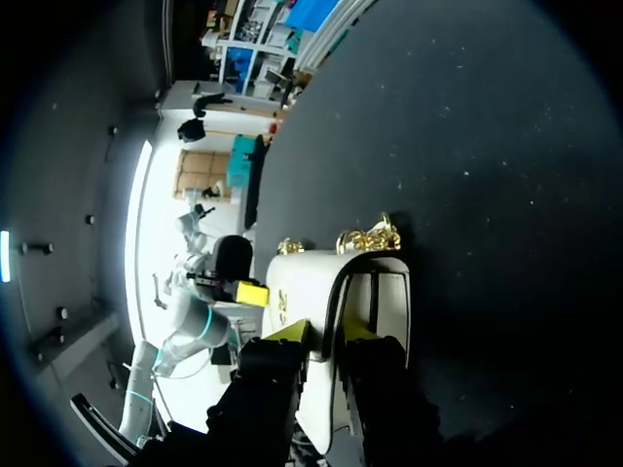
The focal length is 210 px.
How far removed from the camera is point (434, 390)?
0.084m

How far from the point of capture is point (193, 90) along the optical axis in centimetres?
232.3

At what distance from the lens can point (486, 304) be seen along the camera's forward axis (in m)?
0.071

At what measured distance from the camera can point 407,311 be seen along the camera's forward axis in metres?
0.103

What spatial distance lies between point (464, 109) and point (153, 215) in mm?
3449

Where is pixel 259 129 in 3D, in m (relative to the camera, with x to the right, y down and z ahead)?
(-1.110, -1.977, 3.151)

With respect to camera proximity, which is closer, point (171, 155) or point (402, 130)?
point (402, 130)

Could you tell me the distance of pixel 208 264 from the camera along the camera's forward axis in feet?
1.045

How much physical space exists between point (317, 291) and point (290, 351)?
1.77 inches

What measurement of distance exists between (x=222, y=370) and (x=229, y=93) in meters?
4.706

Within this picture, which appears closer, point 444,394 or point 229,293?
point 444,394

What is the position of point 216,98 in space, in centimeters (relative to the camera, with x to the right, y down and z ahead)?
(-164.3, -222.4, 232.6)

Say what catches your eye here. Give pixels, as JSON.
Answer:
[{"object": "gold chain", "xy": [367, 237]}, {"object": "bag", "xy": [301, 281]}]

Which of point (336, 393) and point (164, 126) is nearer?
point (336, 393)

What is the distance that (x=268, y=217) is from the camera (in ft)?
1.756

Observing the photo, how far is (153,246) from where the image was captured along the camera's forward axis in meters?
2.287

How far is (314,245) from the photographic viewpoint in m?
0.251

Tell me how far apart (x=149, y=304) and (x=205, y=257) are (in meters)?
3.094
